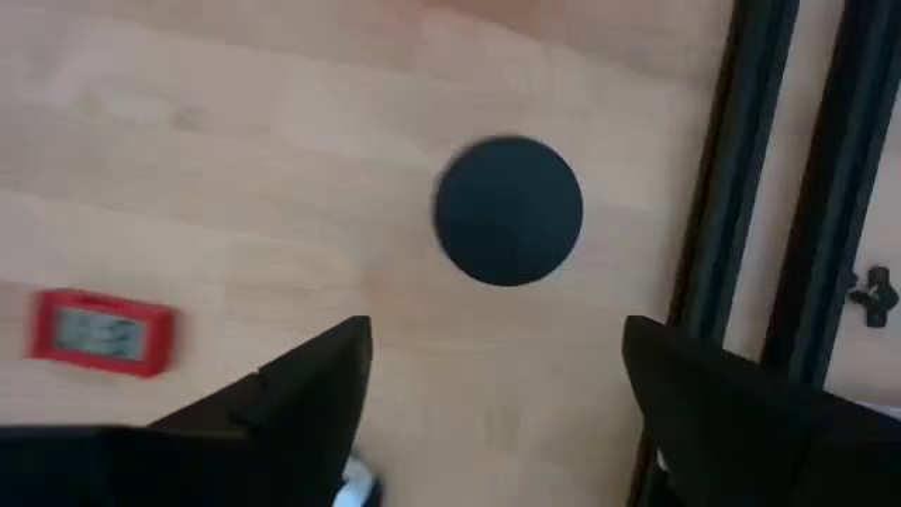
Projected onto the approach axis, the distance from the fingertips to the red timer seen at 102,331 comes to 102 millimetres.
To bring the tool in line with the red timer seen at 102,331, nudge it left.
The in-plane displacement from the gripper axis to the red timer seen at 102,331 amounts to 187 millimetres to the left and 59 millimetres down.
